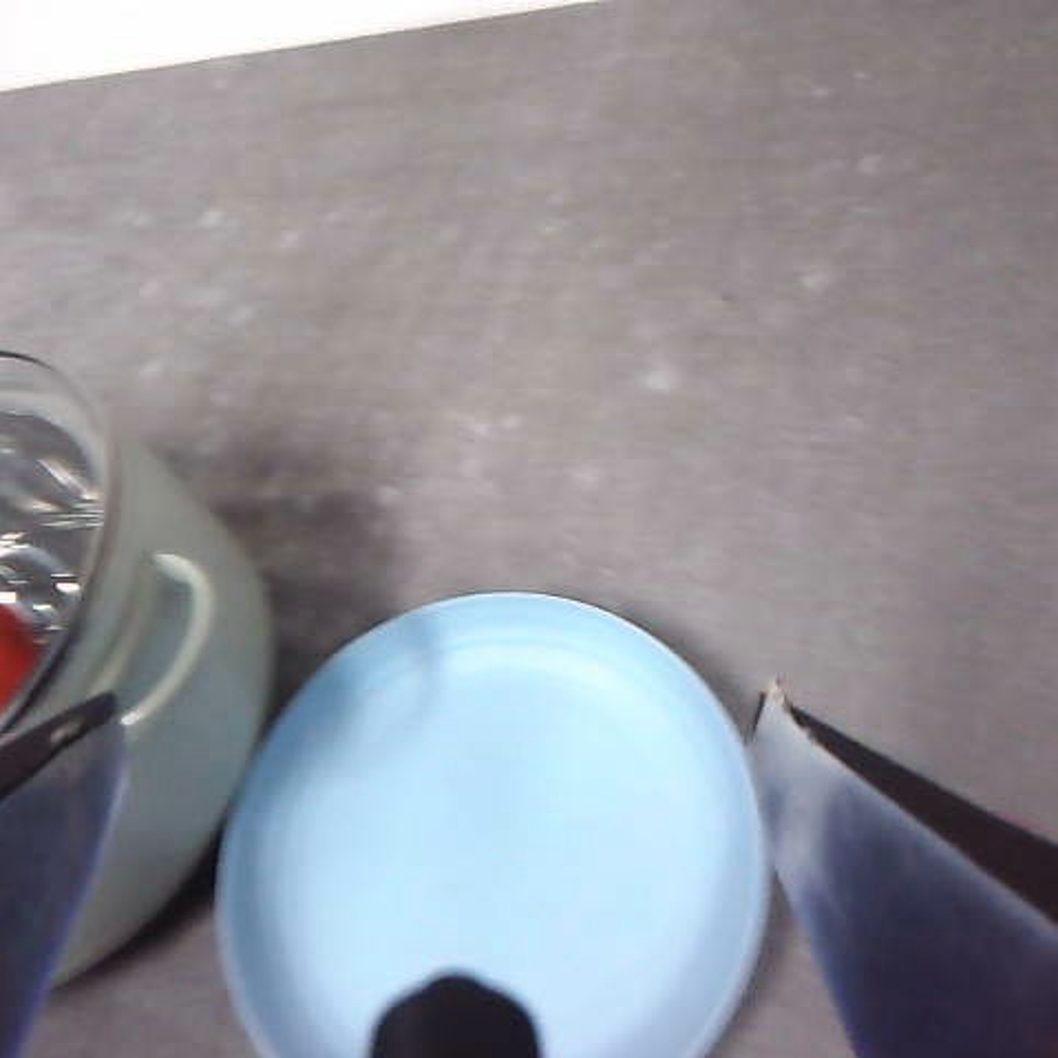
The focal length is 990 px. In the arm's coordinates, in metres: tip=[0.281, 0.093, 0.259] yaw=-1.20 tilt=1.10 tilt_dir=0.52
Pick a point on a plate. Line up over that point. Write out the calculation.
Plate: pixel (495, 827)
Spot straight below the gripper: below the picture
Gap right in the picture ≈ -0.047 m
Gap up in the picture ≈ 0.092 m
Picture right, in the arm's axes = (cos(yaw), sin(yaw)) = (cos(-1.20), sin(-1.20)) = (0.362, -0.932)
Picture up, in the arm's axes = (-sin(yaw), cos(yaw)) = (0.932, 0.362)
Move = gap right × picture right + gap up × picture up = -0.047 × (0.362, -0.932) + 0.092 × (0.932, 0.362) = (0.069, 0.077) m
Target = tip + move = (0.281, 0.093) + (0.069, 0.077) = (0.350, 0.170) m
Distance to move = √(0.069² + 0.077²) = 0.103 m
Already lined up (within 0.02 m)? 0.103 ≥ 0.02, so no
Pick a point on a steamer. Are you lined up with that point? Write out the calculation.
Steamer: pixel (168, 661)
Spot straight below the gripper: below the picture
Gap right in the picture ≈ -0.138 m
Gap up in the picture ≈ 0.121 m
Picture right, in the arm's axes = (cos(yaw), sin(yaw)) = (cos(-1.20), sin(-1.20)) = (0.362, -0.932)
Picture up, in the arm's axes = (-sin(yaw), cos(yaw)) = (0.932, 0.362)
Move = gap right × picture right + gap up × picture up = -0.138 × (0.362, -0.932) + 0.121 × (0.932, 0.362) = (0.063, 0.172) m
Target = tip + move = (0.281, 0.093) + (0.063, 0.172) = (0.344, 0.265) m
Distance to move = √(0.063² + 0.172²) = 0.183 m
Lined up (within 0.02 m)? 0.183 ≥ 0.02, so no
